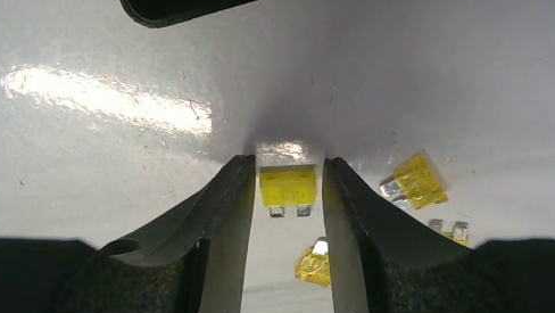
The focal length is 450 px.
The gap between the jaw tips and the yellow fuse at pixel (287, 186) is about 8 millimetres.
